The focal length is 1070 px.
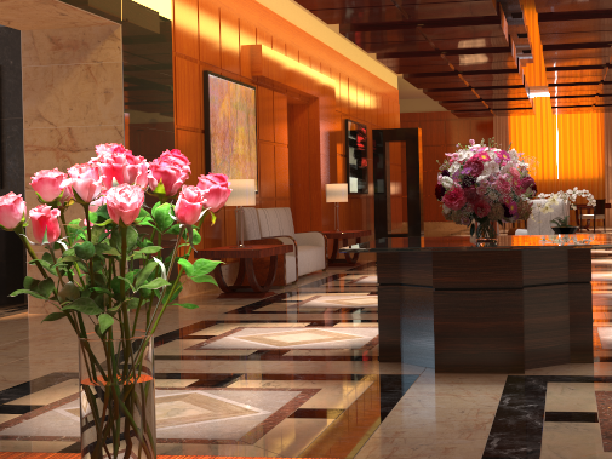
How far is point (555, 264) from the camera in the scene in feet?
21.0

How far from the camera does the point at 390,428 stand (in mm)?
4822

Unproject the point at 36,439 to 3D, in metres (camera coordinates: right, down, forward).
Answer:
(-1.19, 0.93, 4.86)

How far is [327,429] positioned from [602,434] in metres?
1.21

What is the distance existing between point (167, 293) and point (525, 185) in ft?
17.0

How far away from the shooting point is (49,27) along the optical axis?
10293mm

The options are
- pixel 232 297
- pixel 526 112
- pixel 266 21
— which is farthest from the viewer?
pixel 526 112

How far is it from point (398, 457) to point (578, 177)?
29624mm

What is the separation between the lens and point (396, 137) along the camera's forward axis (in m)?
22.4

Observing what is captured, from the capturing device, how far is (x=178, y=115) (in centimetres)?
1182

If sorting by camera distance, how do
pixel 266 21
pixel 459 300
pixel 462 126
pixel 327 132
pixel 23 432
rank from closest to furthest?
pixel 23 432, pixel 459 300, pixel 266 21, pixel 327 132, pixel 462 126

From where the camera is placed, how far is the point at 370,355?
7.07 meters

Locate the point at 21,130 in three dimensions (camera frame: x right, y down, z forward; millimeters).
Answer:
(-3045, -1067, 11656)

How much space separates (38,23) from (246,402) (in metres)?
5.76

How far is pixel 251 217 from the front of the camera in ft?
42.2

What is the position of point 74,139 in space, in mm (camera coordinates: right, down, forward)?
(-2209, -860, 10381)

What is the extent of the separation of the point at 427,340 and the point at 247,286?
5404 mm

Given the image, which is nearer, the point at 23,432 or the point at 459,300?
the point at 23,432

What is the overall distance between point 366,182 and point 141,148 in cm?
1219

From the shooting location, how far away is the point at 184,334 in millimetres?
8486

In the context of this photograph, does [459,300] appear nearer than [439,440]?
No

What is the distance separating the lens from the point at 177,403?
18.3 ft

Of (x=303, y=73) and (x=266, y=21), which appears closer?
(x=266, y=21)
